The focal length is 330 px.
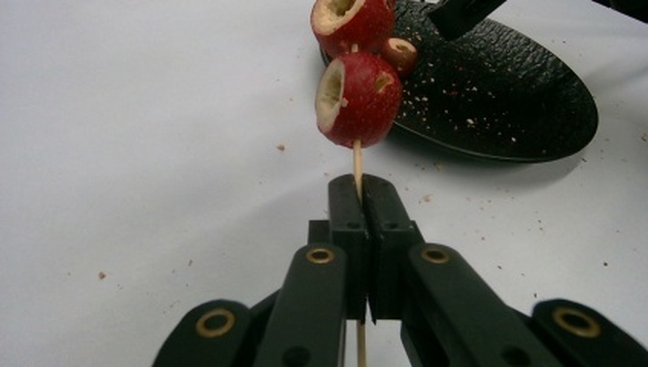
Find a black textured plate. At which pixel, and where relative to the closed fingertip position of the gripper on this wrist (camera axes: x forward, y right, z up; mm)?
(506, 100), offset (138, 130, 71)

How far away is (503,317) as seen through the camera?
0.174 feet

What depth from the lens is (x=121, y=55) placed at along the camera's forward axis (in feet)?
0.768

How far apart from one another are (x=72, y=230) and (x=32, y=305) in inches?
1.31

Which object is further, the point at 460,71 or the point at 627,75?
the point at 627,75

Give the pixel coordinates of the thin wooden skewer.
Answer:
(355, 158)

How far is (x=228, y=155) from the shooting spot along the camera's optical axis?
18.9 cm

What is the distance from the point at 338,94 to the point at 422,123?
0.127 m

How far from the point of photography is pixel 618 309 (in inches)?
6.33

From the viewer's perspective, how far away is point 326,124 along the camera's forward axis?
0.099 metres

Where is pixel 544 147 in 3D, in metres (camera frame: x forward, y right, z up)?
(0.204, 0.136, 0.022)

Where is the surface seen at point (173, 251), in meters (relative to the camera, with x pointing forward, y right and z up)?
(0.148, -0.068, -0.030)

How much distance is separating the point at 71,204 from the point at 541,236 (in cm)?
24.4

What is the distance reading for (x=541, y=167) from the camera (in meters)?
0.222

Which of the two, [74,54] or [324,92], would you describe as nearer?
[324,92]

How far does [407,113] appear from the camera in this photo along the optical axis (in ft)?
0.701

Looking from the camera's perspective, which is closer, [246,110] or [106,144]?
[106,144]

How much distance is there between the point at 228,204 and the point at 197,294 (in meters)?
0.047

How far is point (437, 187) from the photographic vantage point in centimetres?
19.6
